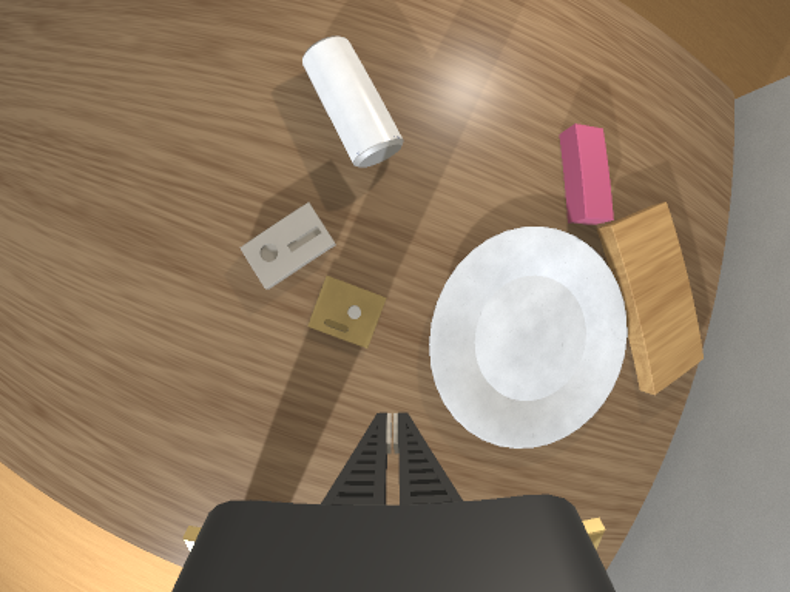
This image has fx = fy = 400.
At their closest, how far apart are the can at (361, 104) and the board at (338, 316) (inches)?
4.3

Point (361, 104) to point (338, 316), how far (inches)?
7.9

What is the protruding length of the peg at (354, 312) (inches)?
0.6

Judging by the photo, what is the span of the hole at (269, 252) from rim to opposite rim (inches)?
0.7

